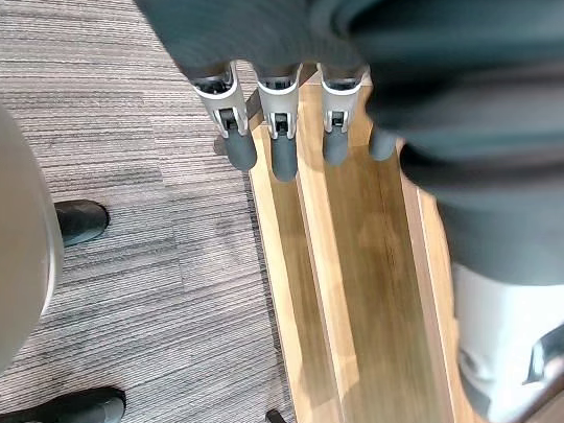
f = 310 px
### Find the distance between pixel (92, 136) and the camera. Tell me briefly.
Somewhere near 50.9 centimeters.

### At what distance from the camera does pixel (149, 346) appear? Tell me briefly.
52.7 centimeters or so.

### Verify: pixel (95, 196) has smaller depth from the camera than pixel (303, 56). Answer yes or no.
No

### For this image, determine the depth of pixel (160, 128). Tell me briefly.
About 54.5 centimeters from the camera.

